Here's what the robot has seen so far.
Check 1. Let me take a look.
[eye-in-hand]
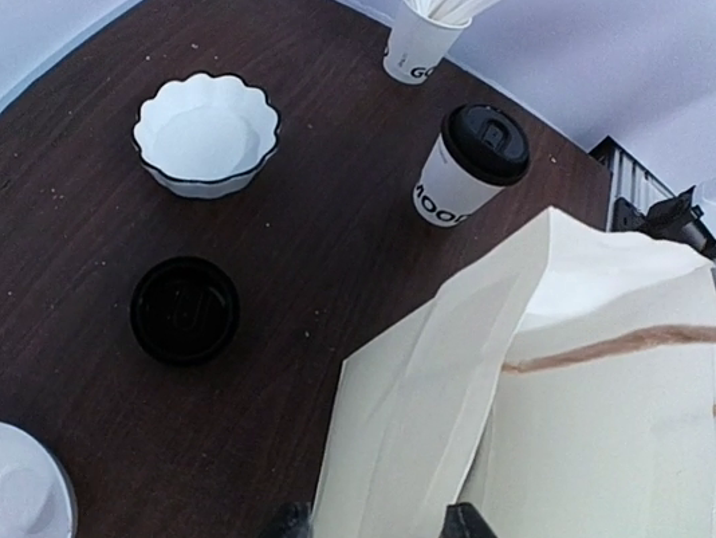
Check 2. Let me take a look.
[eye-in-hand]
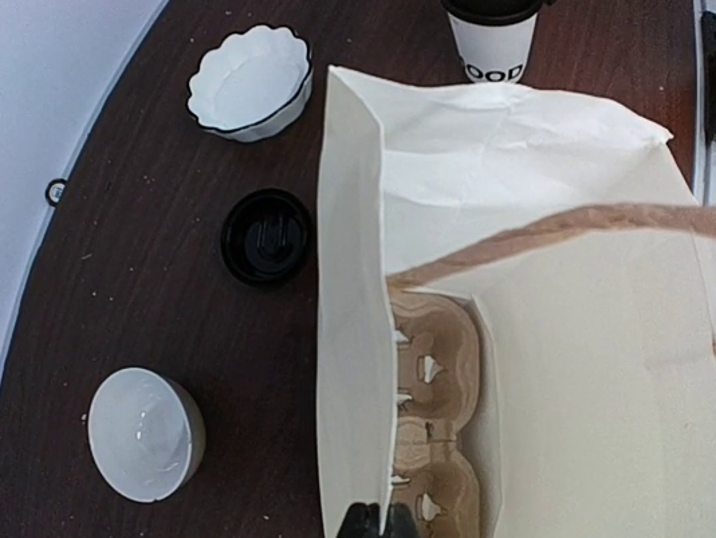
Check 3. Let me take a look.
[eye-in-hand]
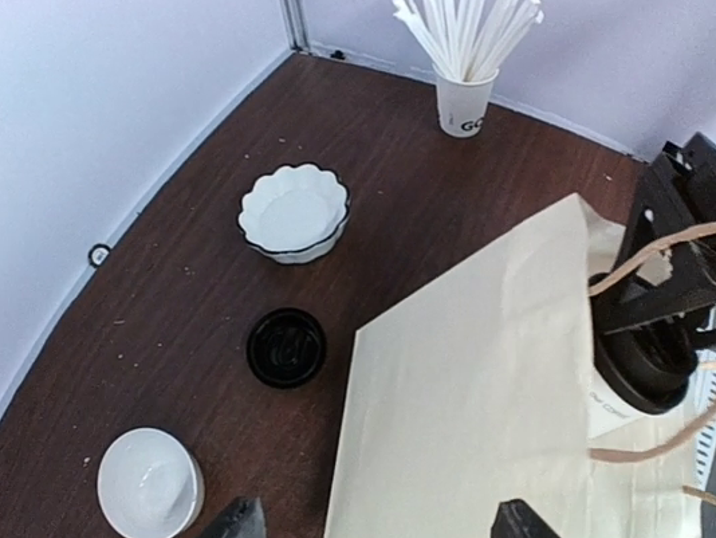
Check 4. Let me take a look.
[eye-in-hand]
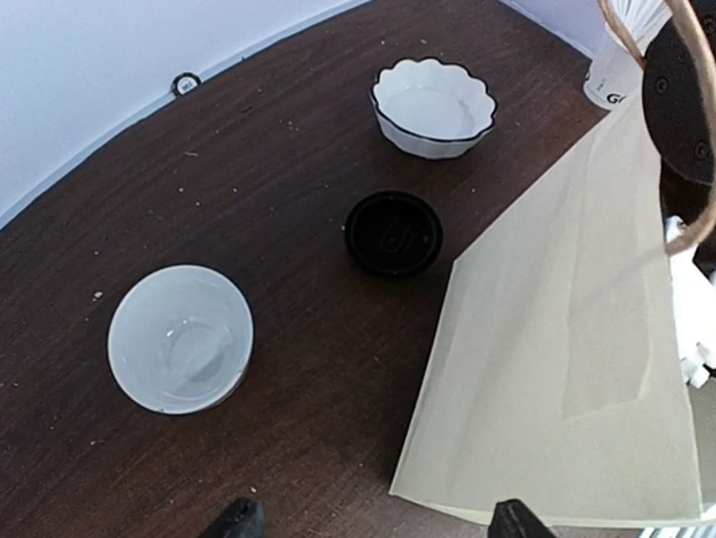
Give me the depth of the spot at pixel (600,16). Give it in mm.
597 mm
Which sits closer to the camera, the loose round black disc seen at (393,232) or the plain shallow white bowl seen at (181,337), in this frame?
the plain shallow white bowl
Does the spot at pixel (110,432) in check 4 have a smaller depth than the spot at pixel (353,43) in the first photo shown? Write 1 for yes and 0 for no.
1
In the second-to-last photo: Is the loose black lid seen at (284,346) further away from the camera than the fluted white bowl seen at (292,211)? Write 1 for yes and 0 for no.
0
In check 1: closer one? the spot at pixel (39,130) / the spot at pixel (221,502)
the spot at pixel (221,502)
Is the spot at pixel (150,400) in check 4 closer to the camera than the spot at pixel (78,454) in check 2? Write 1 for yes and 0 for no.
1
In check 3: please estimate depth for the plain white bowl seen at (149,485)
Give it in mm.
411 mm
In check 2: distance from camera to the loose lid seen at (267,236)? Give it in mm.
409 mm
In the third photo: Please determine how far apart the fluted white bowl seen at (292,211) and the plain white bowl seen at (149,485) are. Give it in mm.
375 mm
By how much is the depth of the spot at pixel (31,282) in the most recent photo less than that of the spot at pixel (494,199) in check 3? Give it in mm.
179 mm
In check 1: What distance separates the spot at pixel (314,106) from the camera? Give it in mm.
488 mm
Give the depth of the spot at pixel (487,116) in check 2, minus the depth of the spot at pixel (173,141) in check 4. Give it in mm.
-362 mm
